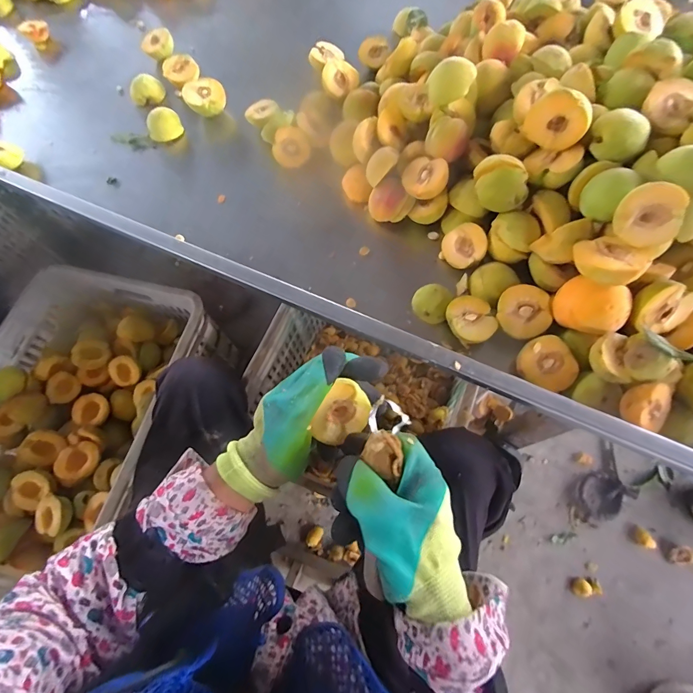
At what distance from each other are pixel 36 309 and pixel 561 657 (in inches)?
47.13

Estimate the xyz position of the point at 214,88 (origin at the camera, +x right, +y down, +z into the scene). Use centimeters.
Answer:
(-23.4, -45.6, 64.8)

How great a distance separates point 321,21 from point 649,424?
1.059 metres

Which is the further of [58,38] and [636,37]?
[58,38]

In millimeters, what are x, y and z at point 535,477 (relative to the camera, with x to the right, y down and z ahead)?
(408, 283, 793)

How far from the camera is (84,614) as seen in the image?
0.885 ft

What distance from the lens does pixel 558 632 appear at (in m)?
0.695

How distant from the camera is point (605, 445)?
0.796 metres

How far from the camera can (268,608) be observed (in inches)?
13.36

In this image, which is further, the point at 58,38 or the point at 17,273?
the point at 17,273

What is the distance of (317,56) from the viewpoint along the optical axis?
0.673 m

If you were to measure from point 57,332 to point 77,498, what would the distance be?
1.136 ft

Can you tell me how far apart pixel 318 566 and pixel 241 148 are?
81.1 centimetres

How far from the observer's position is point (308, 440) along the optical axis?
31.4 cm

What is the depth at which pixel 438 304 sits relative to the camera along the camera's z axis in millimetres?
468

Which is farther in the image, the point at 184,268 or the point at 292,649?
the point at 184,268

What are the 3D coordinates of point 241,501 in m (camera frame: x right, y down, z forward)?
(-0.089, 0.131, 0.310)

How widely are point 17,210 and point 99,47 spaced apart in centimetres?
44.6

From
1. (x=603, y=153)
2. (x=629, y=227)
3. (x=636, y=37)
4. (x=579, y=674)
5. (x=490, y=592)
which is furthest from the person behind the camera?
(x=579, y=674)

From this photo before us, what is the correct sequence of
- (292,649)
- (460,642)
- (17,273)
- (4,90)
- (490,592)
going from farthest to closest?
1. (17,273)
2. (4,90)
3. (292,649)
4. (490,592)
5. (460,642)

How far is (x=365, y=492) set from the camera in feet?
0.866

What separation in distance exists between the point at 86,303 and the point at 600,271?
2.965 feet

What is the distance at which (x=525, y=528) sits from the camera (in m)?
0.757
